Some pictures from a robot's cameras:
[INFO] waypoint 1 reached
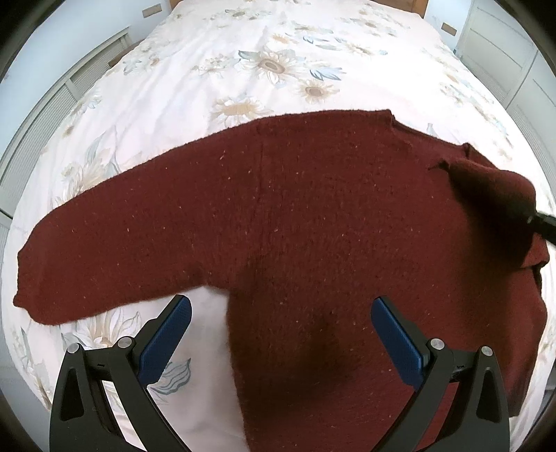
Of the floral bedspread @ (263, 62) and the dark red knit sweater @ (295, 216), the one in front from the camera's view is the dark red knit sweater.
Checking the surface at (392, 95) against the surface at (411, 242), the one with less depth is the surface at (411, 242).
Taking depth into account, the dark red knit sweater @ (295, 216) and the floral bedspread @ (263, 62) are 0.31 m apart.
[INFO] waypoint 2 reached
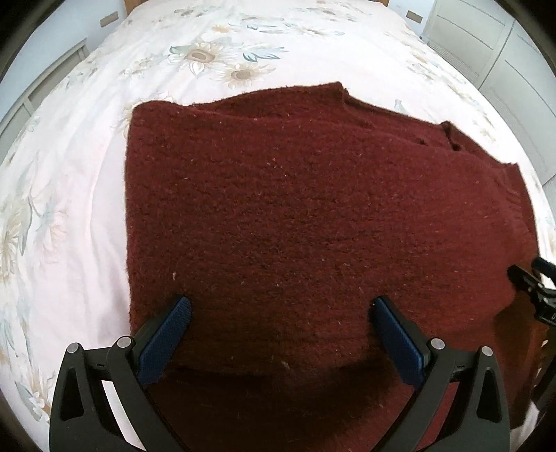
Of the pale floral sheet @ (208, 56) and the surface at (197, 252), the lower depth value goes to the surface at (197, 252).
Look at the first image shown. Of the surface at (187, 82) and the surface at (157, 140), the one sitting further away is the surface at (187, 82).
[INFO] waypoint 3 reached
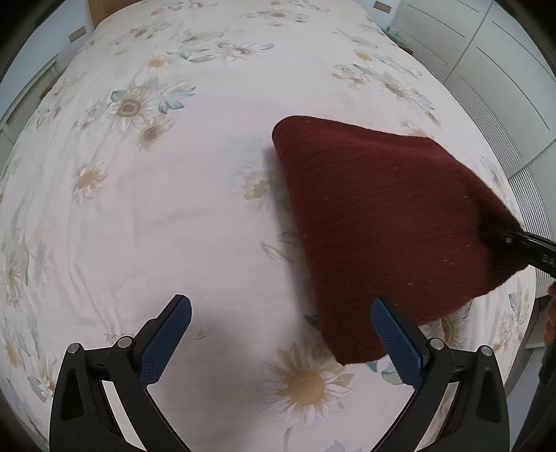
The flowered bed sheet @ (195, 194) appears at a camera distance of 0.22 m.
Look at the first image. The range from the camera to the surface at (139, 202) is 0.17 m.
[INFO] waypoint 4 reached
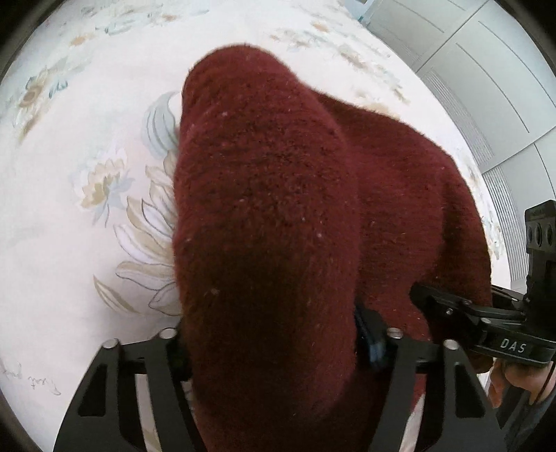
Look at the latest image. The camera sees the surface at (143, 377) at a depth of 0.09 m.
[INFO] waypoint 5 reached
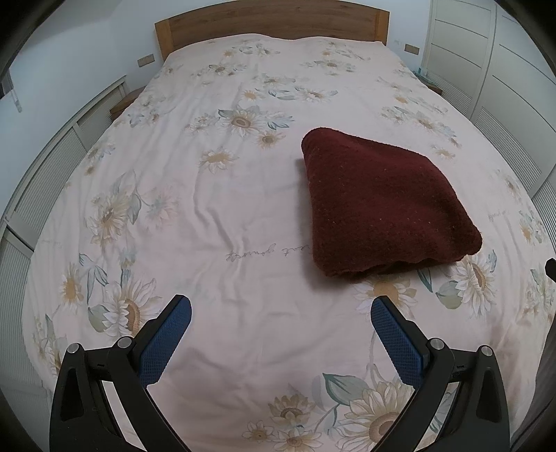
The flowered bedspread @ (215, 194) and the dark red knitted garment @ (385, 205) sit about 0.27 m from each other.
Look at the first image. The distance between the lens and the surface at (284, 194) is 0.18 m.
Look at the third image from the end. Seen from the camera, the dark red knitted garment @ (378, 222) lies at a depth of 0.16 m.
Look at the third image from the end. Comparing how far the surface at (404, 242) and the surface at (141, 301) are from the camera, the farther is the surface at (141, 301).
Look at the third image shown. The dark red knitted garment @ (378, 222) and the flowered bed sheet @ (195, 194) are 0.19 m apart.
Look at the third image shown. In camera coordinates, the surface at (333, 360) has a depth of 0.18 m.
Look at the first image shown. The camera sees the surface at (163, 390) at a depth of 0.12 m.
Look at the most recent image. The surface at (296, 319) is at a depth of 0.24 m.
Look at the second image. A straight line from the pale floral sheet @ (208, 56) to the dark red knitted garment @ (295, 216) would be 0.28 m long.
